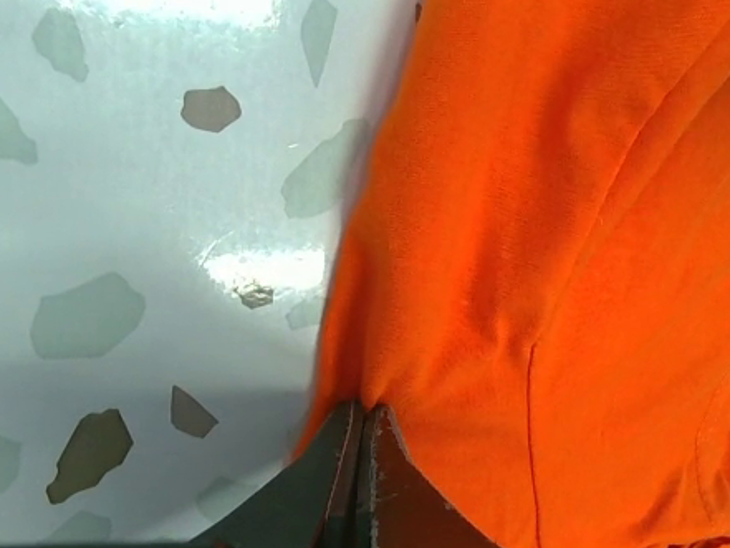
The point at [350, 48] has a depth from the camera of 125 mm.
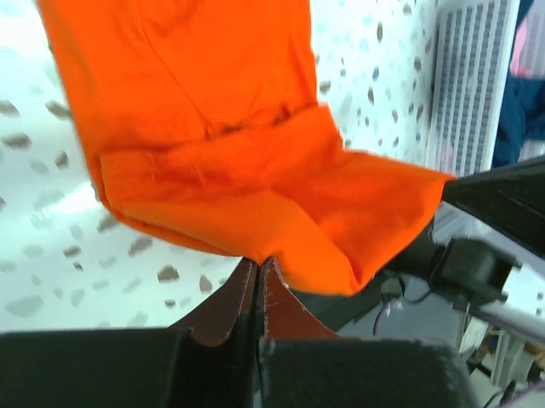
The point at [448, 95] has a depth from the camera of 459 mm.
